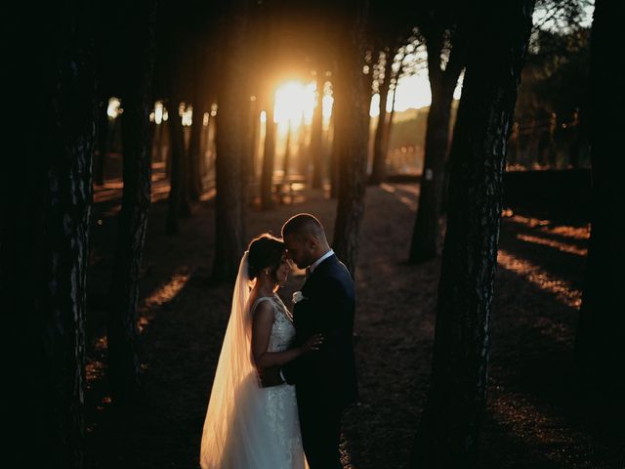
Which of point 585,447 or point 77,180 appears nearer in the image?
point 77,180

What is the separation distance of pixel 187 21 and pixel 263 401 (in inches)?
679

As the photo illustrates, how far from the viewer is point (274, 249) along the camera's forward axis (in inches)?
159

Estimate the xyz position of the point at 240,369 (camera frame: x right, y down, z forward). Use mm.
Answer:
(-629, 1186, 4305)

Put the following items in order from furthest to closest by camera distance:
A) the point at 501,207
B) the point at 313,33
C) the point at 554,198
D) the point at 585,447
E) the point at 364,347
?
the point at 313,33, the point at 554,198, the point at 364,347, the point at 585,447, the point at 501,207

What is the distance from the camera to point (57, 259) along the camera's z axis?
2.94 meters

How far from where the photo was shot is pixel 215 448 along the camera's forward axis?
14.4ft

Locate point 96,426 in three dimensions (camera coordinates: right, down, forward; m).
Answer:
(-2.57, 2.28, 5.83)

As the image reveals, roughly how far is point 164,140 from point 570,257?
64.7 m

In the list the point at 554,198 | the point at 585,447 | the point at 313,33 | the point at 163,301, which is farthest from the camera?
the point at 313,33

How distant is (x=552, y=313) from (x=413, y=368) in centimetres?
281

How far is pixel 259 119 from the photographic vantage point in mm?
28406

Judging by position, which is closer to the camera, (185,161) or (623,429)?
(623,429)

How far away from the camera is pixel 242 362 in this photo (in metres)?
4.29

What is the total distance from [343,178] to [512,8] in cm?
504

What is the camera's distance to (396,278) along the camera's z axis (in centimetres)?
1319

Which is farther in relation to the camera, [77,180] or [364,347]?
[364,347]

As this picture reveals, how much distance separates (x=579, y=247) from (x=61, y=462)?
12481 millimetres

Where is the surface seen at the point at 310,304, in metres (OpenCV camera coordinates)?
(-0.02, 0.54, 3.76)

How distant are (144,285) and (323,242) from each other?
9973 mm

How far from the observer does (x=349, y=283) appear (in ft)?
12.4

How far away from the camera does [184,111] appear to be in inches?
1532

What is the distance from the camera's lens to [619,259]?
5871 millimetres
